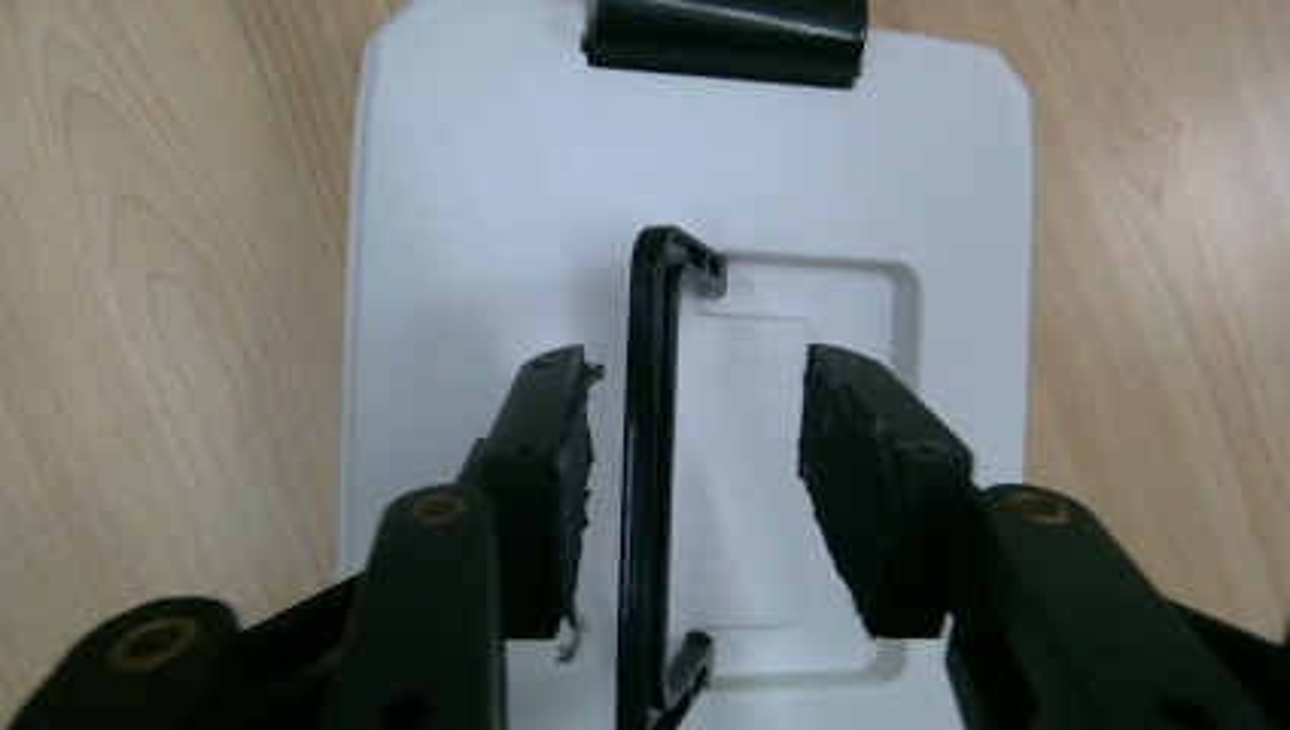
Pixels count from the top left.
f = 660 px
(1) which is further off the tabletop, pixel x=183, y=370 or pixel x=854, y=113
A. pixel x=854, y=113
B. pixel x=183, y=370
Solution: A.
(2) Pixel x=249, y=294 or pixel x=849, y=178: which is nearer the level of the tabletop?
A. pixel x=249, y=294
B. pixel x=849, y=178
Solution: A.
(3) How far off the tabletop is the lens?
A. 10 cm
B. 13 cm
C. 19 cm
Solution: C.
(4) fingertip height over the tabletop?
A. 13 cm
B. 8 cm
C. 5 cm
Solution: B.
